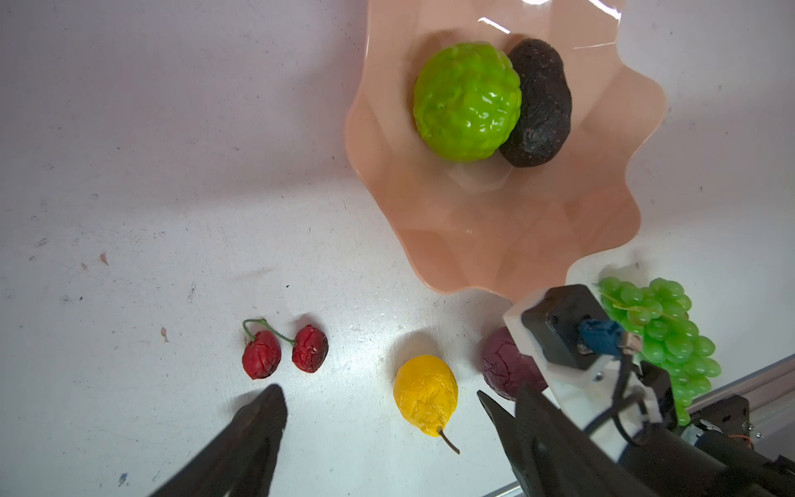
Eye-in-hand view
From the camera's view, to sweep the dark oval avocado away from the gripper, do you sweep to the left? No.
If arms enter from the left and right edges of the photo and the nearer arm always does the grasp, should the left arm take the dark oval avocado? No.
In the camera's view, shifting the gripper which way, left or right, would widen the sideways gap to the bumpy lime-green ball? Left.
